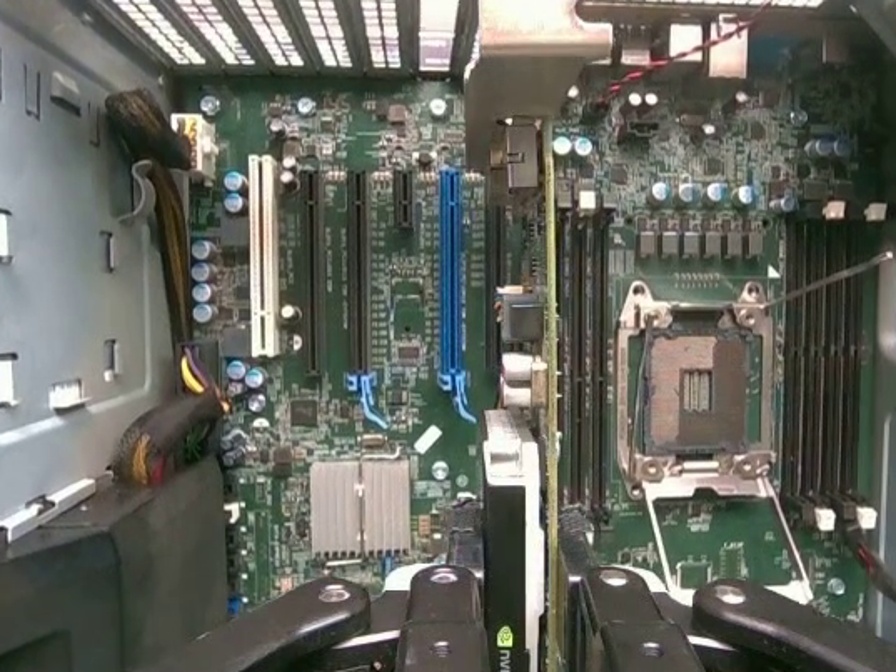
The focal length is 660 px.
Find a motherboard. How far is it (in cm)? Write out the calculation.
Position in the image: (369, 282)
Opposite edges: (197, 338), (870, 343)
Span in pixels = sqrt((870 - 197)^2 + (343 - 338)^2) = 673 px
Real span: about 31.6 cm
Distance = focal length * real span / span in pixels = 660 * 31.6 / 673 = 31.0 cm
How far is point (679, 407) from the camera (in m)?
0.31
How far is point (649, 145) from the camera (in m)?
0.30
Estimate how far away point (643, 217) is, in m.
0.30
